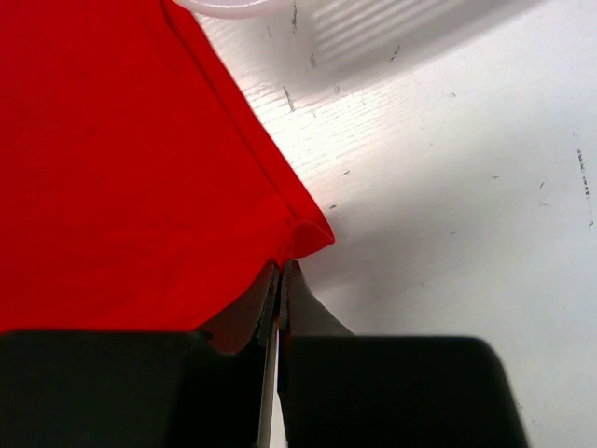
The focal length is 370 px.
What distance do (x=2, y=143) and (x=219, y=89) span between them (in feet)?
0.50

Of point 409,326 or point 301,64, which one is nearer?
point 301,64

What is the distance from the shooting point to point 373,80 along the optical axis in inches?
8.19

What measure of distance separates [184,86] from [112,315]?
0.540 feet

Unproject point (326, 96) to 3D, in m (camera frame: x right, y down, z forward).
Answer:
(0.016, -0.077, 0.212)

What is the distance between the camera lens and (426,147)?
21.1 centimetres

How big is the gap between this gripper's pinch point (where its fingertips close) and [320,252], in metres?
0.08

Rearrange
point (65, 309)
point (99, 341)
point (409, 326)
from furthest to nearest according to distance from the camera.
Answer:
point (65, 309)
point (409, 326)
point (99, 341)

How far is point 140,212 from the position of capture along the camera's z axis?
23.8cm

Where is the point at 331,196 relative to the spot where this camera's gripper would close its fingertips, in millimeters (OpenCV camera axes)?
(26, -37, 73)

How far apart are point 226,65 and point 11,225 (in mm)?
185

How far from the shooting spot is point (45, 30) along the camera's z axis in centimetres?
22.3

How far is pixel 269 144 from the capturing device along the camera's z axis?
22.1 centimetres

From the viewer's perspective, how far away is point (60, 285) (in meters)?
0.26

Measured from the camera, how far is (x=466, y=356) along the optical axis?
3.3 cm

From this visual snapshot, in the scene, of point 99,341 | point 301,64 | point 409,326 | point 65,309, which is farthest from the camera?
point 65,309

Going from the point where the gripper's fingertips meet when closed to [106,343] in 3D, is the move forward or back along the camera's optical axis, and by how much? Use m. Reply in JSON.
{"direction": "back", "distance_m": 0.116}

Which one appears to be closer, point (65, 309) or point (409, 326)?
point (409, 326)

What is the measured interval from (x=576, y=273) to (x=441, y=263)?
0.256 ft

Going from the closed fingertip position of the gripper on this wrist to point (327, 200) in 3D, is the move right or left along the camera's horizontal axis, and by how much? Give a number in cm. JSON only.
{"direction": "right", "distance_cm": 2.4}

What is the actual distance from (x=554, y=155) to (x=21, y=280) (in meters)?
0.35

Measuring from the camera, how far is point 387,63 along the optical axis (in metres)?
0.20

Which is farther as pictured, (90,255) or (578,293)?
(90,255)

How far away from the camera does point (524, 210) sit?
211 mm

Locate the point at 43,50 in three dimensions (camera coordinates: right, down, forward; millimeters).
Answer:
(-159, -111, 225)

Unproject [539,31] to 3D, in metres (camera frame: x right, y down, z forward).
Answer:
(0.129, -0.106, 0.194)

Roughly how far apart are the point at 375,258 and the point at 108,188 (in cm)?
17.8
